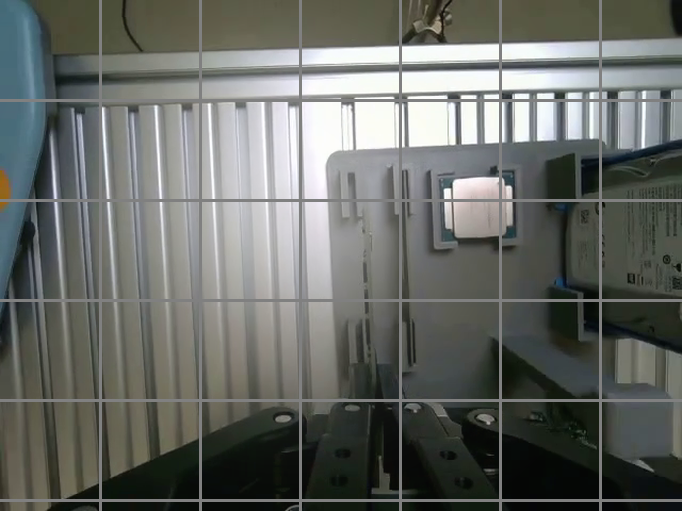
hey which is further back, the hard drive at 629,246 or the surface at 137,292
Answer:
The surface at 137,292.
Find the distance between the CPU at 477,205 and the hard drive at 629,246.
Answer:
9.4 centimeters.
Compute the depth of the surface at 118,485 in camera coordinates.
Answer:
7.4 centimeters.
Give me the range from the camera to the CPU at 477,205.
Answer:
29.5 centimeters.
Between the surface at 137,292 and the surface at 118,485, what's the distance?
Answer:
26.9 centimeters.
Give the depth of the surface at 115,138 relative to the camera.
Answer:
30.9 centimeters.
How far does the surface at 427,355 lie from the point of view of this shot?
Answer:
31.5 centimeters.
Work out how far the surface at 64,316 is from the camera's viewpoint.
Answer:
31.8 centimeters.
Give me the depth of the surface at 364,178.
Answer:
30.9 centimeters.
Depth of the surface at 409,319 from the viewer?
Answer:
29.9 centimeters.
